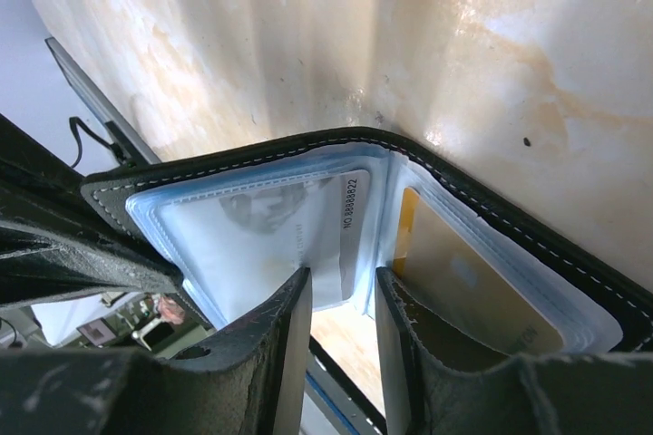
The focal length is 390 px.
Looking at a transparency of this image from the side where it reads correctly, is the yellow-orange credit card @ (x=451, y=280) to the right or left?
right
Tapping the yellow-orange credit card @ (x=451, y=280) on its left edge sends it which way, toward the centre or away from the centre of the image?
away from the centre
